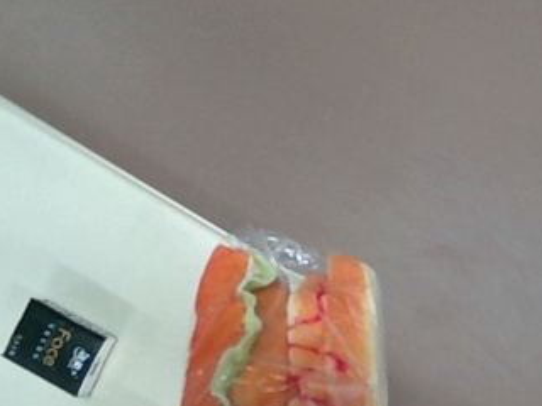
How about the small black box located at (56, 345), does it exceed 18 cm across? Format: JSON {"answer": false}
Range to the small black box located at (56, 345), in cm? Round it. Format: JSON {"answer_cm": 52}
